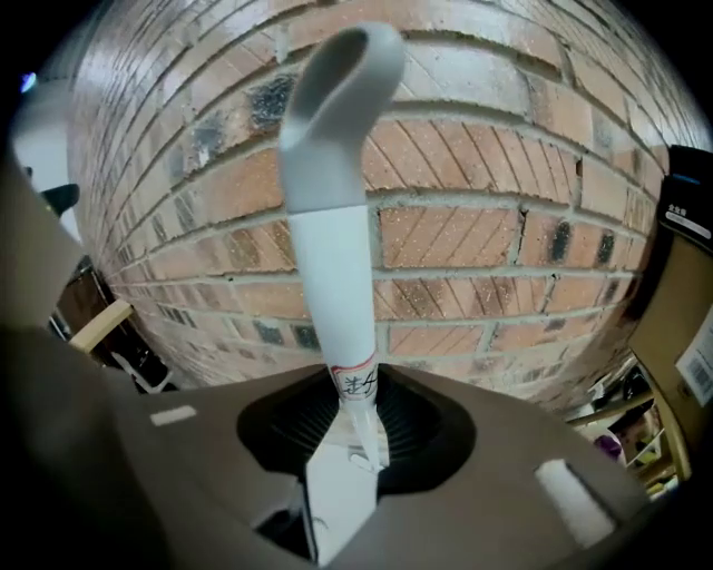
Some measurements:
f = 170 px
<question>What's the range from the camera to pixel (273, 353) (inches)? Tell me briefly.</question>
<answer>Pixel (273, 353) has a depth from the camera of 9.6 inches.</answer>
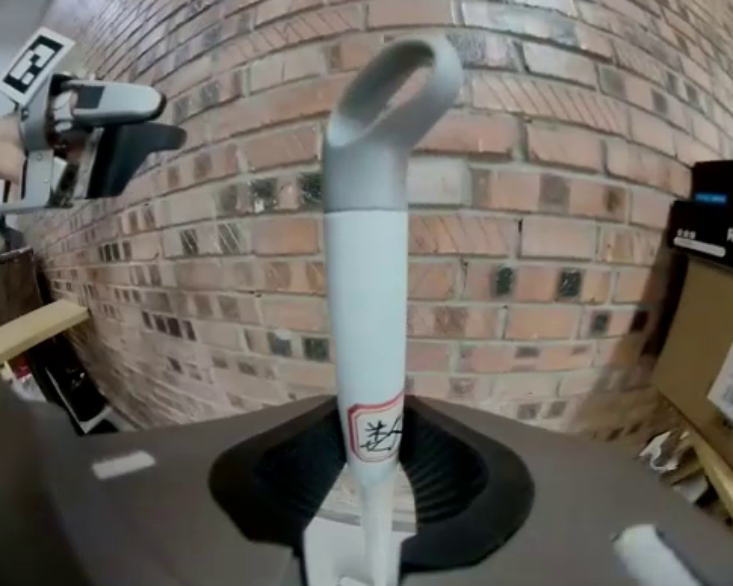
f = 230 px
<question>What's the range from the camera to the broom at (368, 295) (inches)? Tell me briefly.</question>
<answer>The broom at (368, 295) has a depth from the camera of 2.6 inches.</answer>
